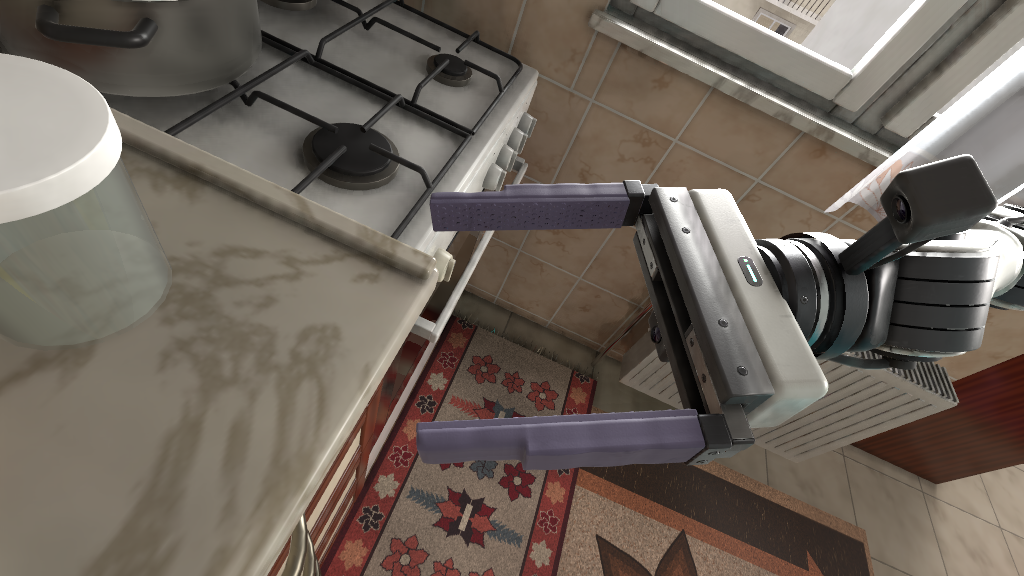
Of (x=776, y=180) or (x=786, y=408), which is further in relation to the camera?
(x=776, y=180)

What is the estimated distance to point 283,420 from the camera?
285 mm

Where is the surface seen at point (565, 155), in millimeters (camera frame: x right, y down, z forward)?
(128, -317, 1072)

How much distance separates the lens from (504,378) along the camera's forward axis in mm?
1391

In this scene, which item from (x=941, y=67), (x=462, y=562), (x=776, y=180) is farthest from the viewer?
(x=462, y=562)

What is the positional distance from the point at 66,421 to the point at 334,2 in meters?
0.771

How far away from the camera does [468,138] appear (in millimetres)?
638

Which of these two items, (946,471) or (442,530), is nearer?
(442,530)

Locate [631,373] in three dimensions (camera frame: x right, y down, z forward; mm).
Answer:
(354, 253, 1326)

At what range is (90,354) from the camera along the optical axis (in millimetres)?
275

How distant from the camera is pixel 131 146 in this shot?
1.221 ft

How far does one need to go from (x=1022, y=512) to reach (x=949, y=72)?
6.605 ft

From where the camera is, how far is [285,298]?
13.17 inches

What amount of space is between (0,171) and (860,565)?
1.985m

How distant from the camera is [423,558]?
1.051 m

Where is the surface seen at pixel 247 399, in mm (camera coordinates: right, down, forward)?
(-169, 71, 286)

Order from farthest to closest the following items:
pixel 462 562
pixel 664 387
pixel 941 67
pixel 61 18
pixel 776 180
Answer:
pixel 664 387
pixel 462 562
pixel 776 180
pixel 941 67
pixel 61 18

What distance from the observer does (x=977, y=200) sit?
0.160 meters

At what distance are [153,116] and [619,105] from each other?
795 mm

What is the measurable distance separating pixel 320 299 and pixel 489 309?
120.1 centimetres

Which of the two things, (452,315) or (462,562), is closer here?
(462,562)

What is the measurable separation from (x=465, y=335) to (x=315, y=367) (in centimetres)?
113.2

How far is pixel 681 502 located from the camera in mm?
1332
